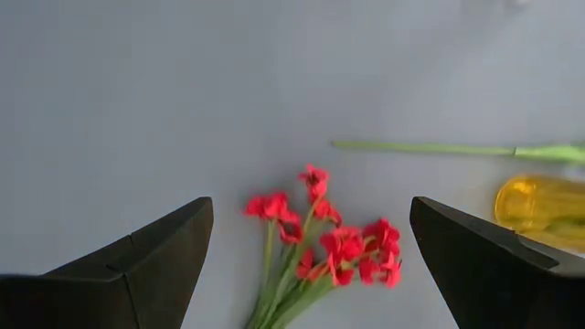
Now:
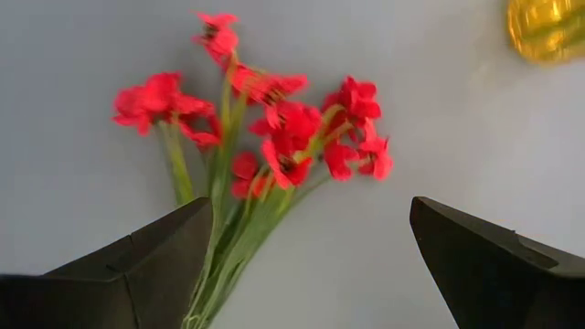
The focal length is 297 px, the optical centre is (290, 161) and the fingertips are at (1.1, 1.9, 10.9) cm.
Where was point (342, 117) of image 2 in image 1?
[375, 244]
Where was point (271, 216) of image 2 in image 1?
[315, 294]
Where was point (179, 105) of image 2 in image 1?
[285, 218]
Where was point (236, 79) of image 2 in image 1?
[317, 207]
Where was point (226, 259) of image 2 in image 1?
[279, 316]
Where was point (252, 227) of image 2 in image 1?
[303, 299]
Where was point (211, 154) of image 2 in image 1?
[290, 248]
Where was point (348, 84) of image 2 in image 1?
[383, 224]
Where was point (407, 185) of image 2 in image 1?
[407, 296]
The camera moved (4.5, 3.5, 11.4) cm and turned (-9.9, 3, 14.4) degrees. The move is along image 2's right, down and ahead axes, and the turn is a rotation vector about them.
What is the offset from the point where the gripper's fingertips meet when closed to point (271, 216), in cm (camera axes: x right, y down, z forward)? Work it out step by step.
Same point in image 1: (315, 294)
Lens distortion: small
Without the rotation = (315, 294) rotated by (9.9, -3, -14.4) degrees = (323, 229)
Shift in x = 323 − 271 = 52 px
Pixels from centre = 323 − 290 = 33 px
Depth = (focal length × move right − pixels from centre × move ahead) / shift = (297 × 4.5 − 33 × 11.4) / 52 = (1336.5 − 376.2) / 52 = 960.3 / 52 = 18.5 cm
Right of the camera = (x − centre x) × depth / focal length = (271 − 290) × 18.5 / 297 = -1.2 cm
Down from the camera = (y − centre y) × depth / focal length = (216 − 161) × 18.5 / 297 = 3.4 cm
Offset = (right, down, depth) − fingertips = (-1.2, 3.4, 18.5) − (1.1, 1.9, 10.9) = (-2.3, 1.5, 7.6) cm
Between the fingers? no
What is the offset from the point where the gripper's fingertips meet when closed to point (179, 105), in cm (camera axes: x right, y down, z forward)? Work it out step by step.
Same point in image 1: (285, 218)
Lens distortion: small
Without the rotation = (285, 218) rotated by (9.9, -3, -14.4) degrees = (278, 168)
Shift in x = 278 − 179 = 99 px
Pixels from centre = 278 − 290 = -12 px
Depth = (focal length × move right − pixels from centre × move ahead) / shift = (297 × 4.5 − (-12) × 11.4) / 99 = (1336.5 − (-136.8)) / 99 = 1473.3 / 99 = 14.9 cm
Right of the camera = (x − centre x) × depth / focal length = (179 − 290) × 14.9 / 297 = -5.6 cm
Down from the camera = (y − centre y) × depth / focal length = (105 − 161) × 14.9 / 297 = -2.8 cm
Offset = (right, down, depth) − fingertips = (-5.6, -2.8, 14.9) − (1.1, 1.9, 10.9) = (-6.7, -4.7, 4.0) cm
Between the fingers? no
